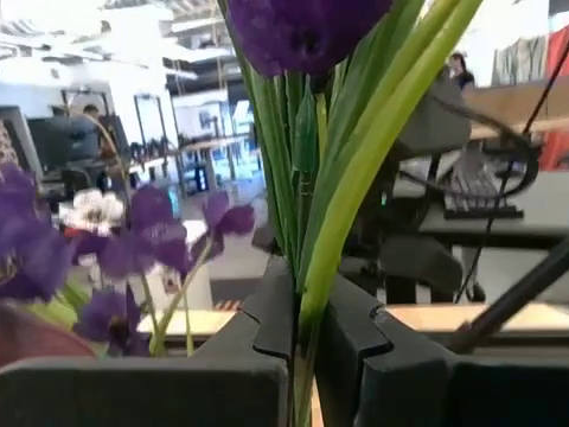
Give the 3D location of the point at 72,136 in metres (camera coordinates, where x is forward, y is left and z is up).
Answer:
(4.123, 2.341, 0.846)

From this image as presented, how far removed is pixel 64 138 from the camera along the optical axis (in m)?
4.09

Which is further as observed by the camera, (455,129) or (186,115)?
(186,115)

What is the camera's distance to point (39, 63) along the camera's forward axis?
14.146 ft

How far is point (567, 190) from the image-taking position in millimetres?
1043

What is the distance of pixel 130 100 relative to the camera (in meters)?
4.90

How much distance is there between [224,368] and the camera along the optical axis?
0.113ft

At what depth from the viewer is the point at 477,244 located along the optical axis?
886 millimetres

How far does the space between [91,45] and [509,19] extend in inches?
188.84

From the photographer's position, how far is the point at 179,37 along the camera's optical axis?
16.799 feet

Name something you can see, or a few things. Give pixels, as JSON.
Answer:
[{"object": "purple sprig", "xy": [298, 24]}]

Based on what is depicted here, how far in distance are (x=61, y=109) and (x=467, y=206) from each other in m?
4.91

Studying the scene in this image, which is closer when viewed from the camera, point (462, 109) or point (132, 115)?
point (462, 109)

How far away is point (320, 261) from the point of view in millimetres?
80

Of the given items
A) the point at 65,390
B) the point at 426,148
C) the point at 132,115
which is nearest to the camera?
the point at 65,390

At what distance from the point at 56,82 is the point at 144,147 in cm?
124.9

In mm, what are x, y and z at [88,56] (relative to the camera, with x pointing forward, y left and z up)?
(4578, 2406, 1925)

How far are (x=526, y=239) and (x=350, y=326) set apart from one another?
90.3 cm
